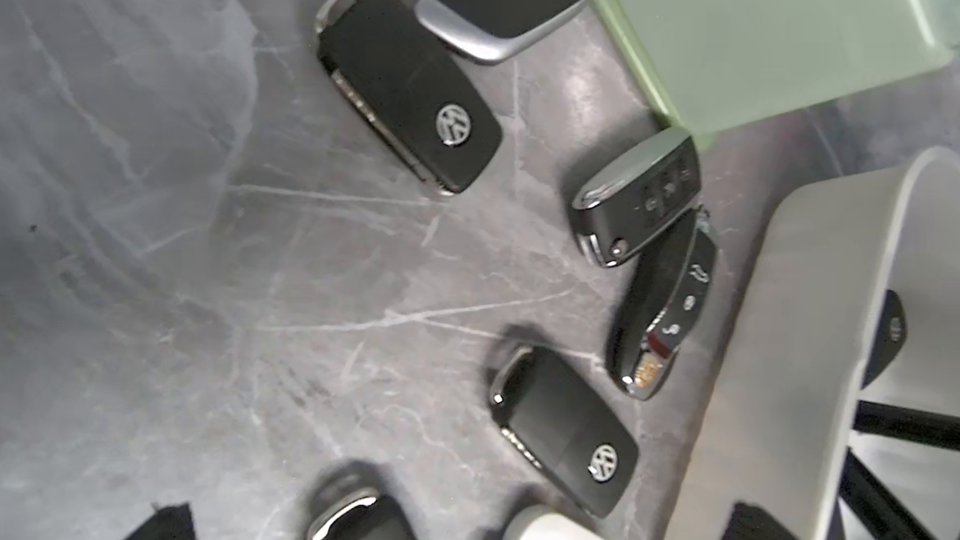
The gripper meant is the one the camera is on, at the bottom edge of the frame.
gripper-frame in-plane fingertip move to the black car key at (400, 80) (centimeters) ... left: 2.2 and up: 4.8
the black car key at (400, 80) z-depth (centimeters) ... 17.1
